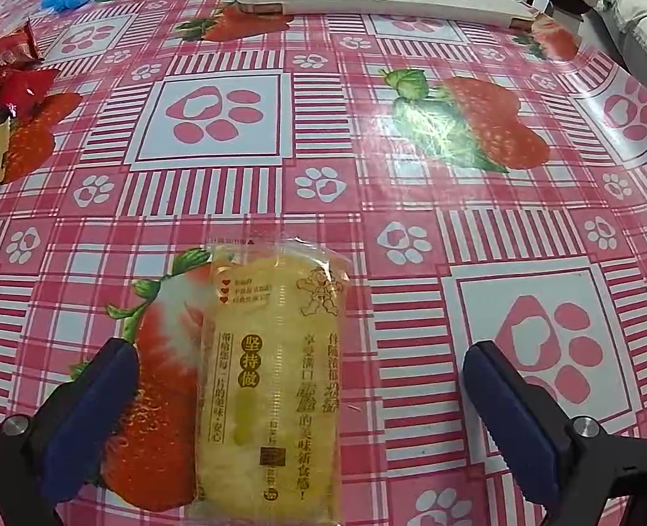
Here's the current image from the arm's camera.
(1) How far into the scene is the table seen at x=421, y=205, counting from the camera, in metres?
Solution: about 0.145 metres
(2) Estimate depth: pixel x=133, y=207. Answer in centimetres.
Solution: about 13.8 centimetres
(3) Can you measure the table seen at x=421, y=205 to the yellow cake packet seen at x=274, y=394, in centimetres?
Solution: about 9.0 centimetres
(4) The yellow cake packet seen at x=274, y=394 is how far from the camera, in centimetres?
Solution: about 9.4 centimetres
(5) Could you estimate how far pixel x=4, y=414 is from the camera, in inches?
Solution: about 3.6 inches
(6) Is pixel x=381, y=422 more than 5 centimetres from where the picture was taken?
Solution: yes
